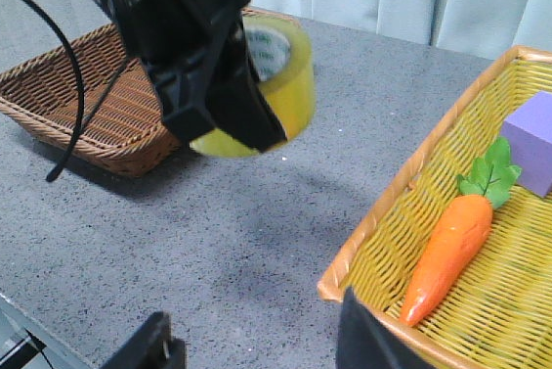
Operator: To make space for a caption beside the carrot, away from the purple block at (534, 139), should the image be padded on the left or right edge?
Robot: left
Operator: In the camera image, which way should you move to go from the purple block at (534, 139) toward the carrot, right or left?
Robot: left
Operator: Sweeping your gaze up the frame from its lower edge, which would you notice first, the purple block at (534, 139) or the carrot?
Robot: the carrot
